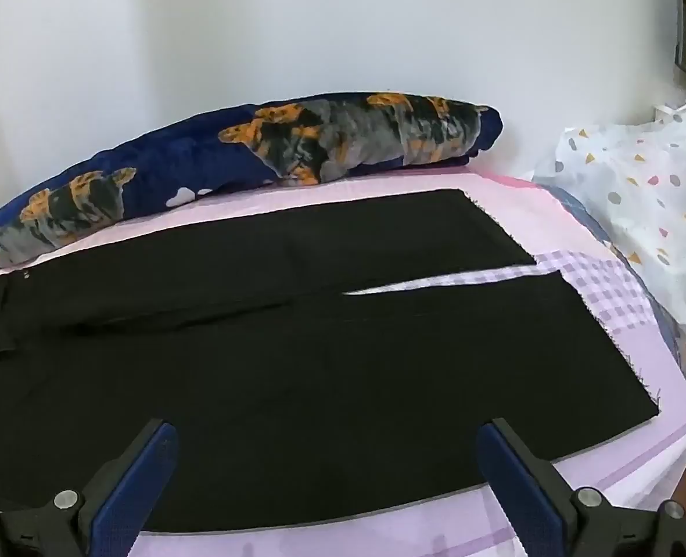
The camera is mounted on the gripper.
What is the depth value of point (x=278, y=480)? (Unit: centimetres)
19.5cm
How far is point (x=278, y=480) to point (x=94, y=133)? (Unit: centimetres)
65.4cm
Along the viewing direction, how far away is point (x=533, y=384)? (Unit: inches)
9.8in
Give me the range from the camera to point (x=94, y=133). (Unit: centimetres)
50.7cm
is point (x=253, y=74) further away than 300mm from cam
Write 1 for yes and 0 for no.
1
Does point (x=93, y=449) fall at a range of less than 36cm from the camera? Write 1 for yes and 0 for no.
1
